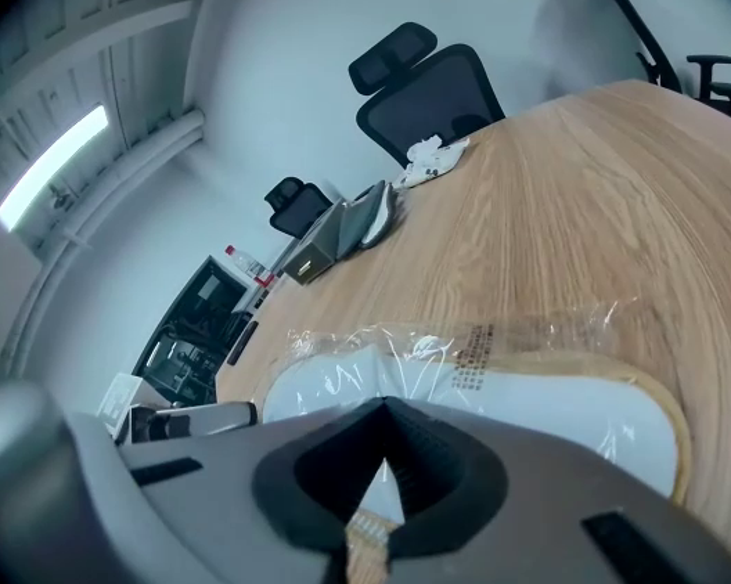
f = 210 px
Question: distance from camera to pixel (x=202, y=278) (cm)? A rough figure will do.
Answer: 228 centimeters.

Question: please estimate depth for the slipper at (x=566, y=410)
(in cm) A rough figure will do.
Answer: I'd estimate 7 centimeters.

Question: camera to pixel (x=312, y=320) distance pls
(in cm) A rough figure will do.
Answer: Close to 33 centimeters.

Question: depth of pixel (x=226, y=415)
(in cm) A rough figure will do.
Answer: Pixel (x=226, y=415) sits about 15 centimeters away.

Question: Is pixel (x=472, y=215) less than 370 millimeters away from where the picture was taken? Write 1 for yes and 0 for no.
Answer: 1

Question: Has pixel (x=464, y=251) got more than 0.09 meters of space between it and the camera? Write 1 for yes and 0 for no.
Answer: 1

